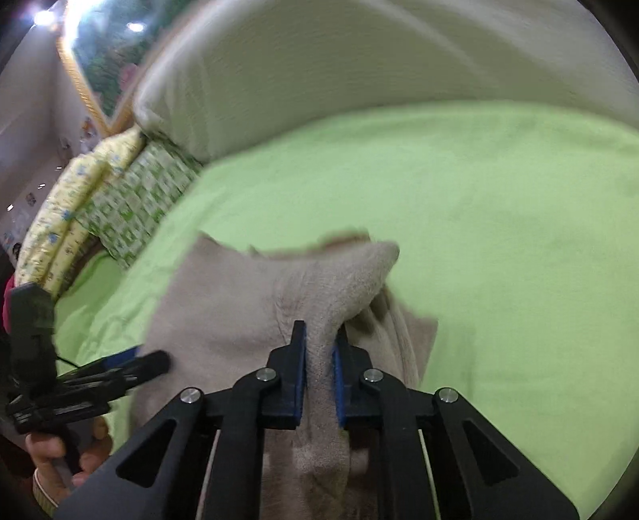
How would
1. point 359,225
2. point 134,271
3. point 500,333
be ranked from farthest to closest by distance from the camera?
point 134,271 → point 359,225 → point 500,333

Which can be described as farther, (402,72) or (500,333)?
(402,72)

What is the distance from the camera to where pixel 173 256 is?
1.253ft

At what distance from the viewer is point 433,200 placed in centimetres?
22.2

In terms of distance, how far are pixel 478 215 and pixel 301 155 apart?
0.279 m

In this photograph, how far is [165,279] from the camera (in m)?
0.350

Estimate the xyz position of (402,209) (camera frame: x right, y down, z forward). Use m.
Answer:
(0.083, -0.050, 0.233)

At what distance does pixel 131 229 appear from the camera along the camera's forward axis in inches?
19.17

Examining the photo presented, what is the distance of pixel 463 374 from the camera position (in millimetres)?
128

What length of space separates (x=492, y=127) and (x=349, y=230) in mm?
240

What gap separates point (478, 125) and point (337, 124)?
0.697ft

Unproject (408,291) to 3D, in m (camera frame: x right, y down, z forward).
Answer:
(0.070, 0.024, 0.184)

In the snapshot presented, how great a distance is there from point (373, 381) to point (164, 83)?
0.634 meters

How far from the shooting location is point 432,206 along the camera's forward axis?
0.219 metres

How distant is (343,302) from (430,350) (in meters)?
0.081

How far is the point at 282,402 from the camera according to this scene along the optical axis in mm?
68

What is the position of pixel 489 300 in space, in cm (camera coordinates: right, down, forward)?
(12.5, 2.9, 14.8)

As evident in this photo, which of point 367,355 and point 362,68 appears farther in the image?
point 362,68

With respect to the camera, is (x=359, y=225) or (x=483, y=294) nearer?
(x=483, y=294)

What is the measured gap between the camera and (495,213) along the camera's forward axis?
7.16 inches

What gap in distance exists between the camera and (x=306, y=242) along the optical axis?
0.262 metres

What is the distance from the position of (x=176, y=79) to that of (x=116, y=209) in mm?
348

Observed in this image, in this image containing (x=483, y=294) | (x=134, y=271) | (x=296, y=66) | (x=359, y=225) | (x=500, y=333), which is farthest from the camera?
(x=134, y=271)
